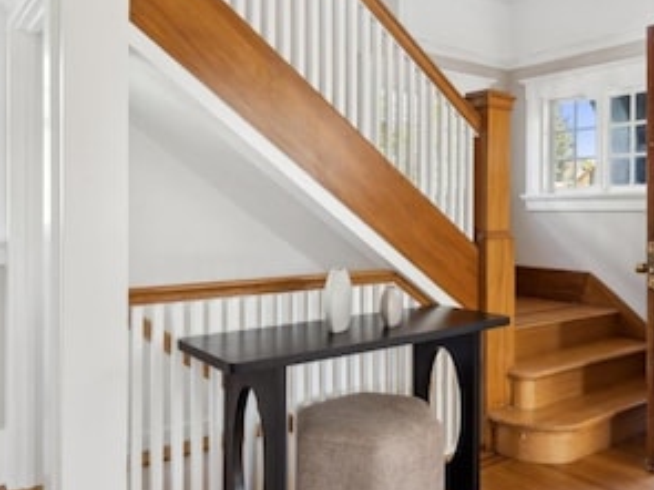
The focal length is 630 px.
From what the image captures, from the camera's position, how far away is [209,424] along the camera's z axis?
2.46 meters

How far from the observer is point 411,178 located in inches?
110

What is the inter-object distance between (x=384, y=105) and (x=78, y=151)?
1.24m

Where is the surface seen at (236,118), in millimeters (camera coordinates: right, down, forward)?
(-304, -454, 2312)

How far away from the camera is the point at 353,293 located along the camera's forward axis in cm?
272

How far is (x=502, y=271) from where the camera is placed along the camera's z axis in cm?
306

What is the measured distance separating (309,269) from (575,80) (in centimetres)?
233

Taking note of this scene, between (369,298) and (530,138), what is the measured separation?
2.46 m

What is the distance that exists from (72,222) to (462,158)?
1721 mm

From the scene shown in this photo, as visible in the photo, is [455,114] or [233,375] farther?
[455,114]

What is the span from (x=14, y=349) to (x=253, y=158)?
146 cm

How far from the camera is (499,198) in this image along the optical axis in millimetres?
3046

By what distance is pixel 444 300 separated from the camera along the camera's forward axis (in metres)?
2.94

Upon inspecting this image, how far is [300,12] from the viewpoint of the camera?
97.1 inches

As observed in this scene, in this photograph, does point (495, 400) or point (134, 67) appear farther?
point (495, 400)

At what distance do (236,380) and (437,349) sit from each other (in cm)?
94

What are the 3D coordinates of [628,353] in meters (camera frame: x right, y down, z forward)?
(1.82, 0.66, 3.54)

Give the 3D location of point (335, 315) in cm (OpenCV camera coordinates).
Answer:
(5, 27, 240)

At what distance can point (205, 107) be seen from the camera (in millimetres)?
2265

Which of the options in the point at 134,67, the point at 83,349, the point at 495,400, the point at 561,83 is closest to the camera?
the point at 83,349

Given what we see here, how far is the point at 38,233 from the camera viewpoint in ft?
10.0

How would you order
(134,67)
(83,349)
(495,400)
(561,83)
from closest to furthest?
(83,349)
(134,67)
(495,400)
(561,83)
